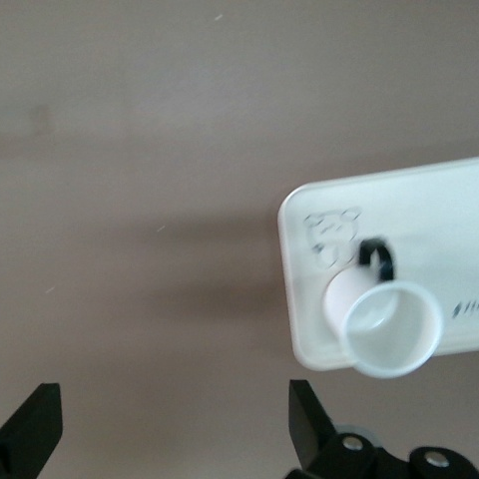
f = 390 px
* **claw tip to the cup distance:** 364 millimeters.
